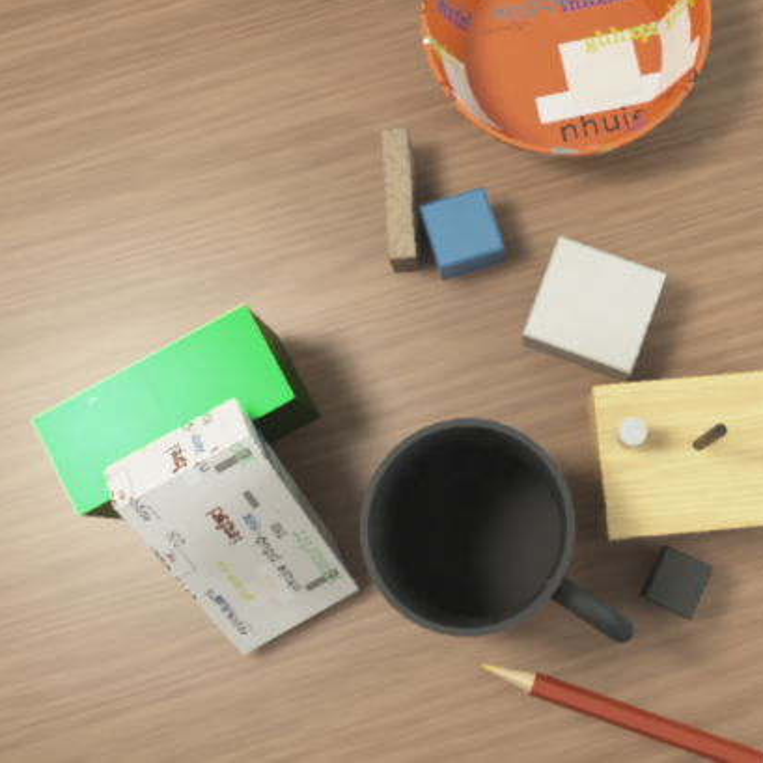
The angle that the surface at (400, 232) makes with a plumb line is 90°.
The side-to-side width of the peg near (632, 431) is 1.1 cm.
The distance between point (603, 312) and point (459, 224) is 7.5 cm.
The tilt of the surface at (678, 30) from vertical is 18°.
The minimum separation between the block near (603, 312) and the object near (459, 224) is 2.1 cm.
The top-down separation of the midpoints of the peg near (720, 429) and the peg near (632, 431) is 2.9 cm.
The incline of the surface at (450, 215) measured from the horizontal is 0°.
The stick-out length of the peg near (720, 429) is 6.9 cm.
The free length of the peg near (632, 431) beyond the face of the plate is 2.3 cm.
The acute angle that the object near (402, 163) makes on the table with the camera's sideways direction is 87°.
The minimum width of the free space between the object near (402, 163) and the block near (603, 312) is 5.6 cm.
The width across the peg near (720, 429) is 0.5 cm.
